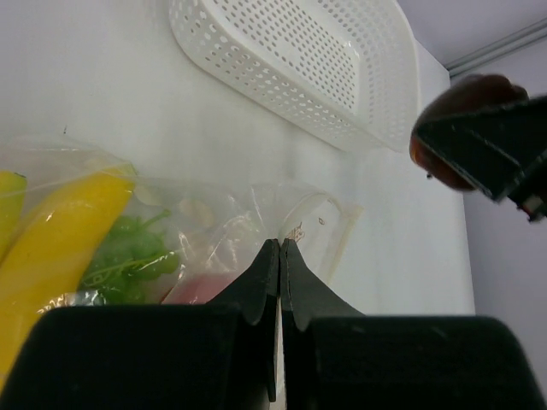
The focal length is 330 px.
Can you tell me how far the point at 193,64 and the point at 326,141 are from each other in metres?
0.19

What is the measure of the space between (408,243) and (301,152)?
25.8cm

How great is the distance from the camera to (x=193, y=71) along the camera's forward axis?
326 millimetres

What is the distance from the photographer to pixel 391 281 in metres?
0.49

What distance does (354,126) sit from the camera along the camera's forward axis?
36.0 cm

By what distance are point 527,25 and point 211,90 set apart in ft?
2.43

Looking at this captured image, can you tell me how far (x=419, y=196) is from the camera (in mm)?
593

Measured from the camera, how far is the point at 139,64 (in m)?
0.29

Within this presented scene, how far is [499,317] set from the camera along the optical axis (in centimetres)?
67.1

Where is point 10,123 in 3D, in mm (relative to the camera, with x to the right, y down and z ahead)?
(-181, -56, 224)

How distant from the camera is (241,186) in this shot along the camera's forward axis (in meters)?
0.34

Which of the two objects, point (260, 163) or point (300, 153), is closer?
point (260, 163)

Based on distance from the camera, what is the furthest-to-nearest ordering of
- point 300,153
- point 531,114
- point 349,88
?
point 349,88 → point 300,153 → point 531,114

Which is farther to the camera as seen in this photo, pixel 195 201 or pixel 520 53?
pixel 520 53

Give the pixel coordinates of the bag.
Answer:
(316, 222)

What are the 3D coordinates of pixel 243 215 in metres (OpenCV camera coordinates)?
(-0.035, 0.010, 0.337)

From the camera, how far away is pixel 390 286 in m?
0.48

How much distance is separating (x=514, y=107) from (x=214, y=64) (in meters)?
0.24
